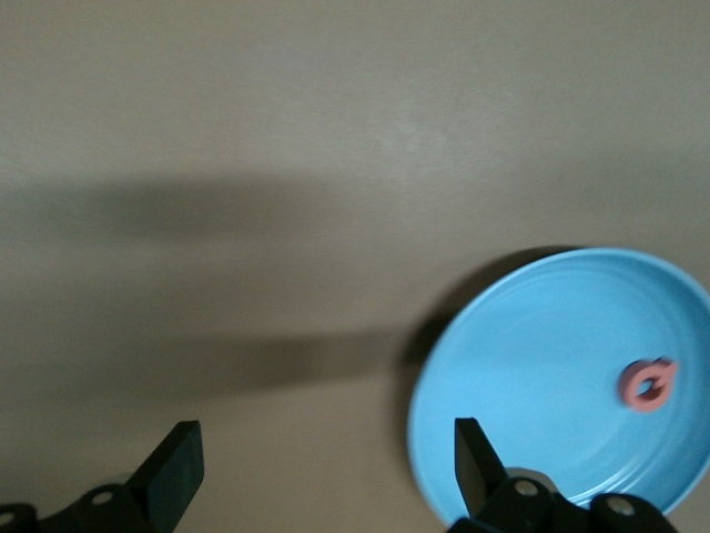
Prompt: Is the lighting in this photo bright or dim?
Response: Dim

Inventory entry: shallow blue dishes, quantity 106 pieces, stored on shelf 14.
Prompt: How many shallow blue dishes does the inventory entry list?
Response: The entry lists 106 pieces.

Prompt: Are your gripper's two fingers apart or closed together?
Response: My gripper's two fingers are apart.

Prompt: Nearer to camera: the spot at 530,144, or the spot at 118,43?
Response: the spot at 118,43

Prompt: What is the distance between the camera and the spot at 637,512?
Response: 3.6in

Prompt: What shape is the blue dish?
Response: Round, like a disc

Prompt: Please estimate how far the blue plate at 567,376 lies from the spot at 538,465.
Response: 2.5in

